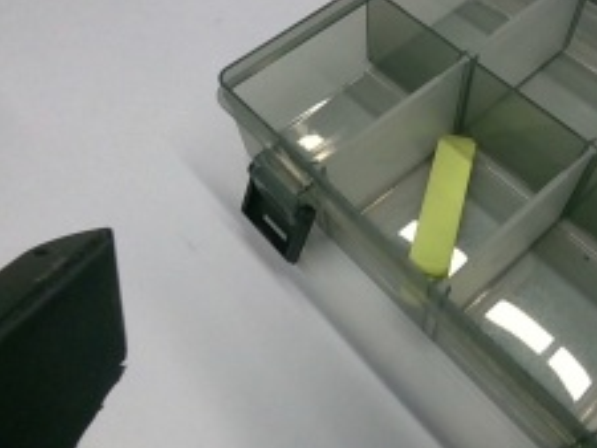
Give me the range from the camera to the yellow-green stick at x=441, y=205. 19.0 cm
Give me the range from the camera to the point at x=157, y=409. 17.7 cm
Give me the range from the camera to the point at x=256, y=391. 17.6 cm
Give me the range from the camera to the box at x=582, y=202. 17.4 cm
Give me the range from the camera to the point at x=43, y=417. 7.2 cm
